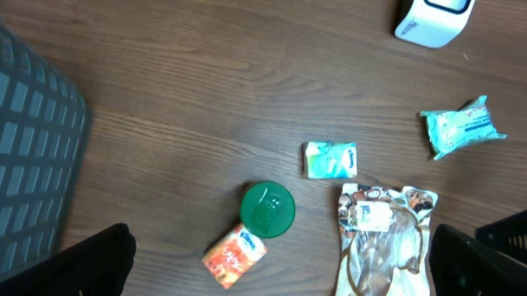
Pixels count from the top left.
Q: Moving sideways, through which edge could the teal packet at column 458, row 128 leave the frame only after the longer trip: right or left?
a: right
b: left
A: b
Q: Would an arrow drawn from the gripper pointing away from the teal packet at column 458, row 128 aim to the left or right?
a: left
b: right
A: a
